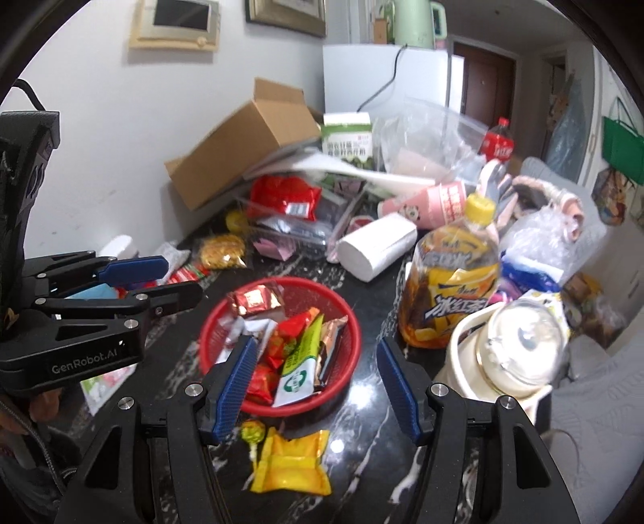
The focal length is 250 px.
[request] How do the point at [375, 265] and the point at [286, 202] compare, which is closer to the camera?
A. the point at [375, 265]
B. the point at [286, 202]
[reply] A
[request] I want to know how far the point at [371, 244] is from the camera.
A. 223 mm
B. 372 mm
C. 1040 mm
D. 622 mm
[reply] B
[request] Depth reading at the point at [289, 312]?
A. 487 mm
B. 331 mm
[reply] B
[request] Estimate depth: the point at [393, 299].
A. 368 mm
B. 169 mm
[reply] A
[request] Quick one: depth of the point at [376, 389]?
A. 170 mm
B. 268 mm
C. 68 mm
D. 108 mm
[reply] B
